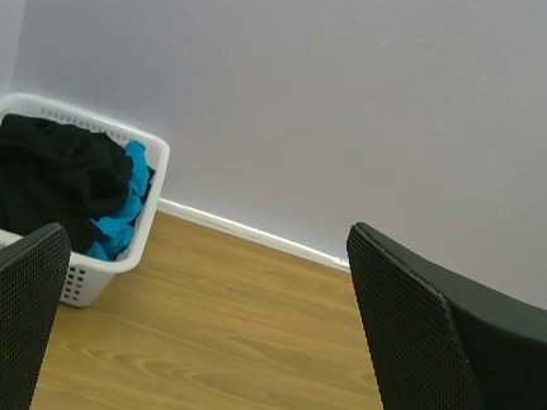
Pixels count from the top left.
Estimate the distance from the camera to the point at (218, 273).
about 29.6 inches
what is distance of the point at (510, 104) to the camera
about 31.8 inches
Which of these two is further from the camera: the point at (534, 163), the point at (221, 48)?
the point at (534, 163)
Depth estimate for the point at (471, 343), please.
about 3.2 inches
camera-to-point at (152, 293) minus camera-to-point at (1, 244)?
about 7.0 inches
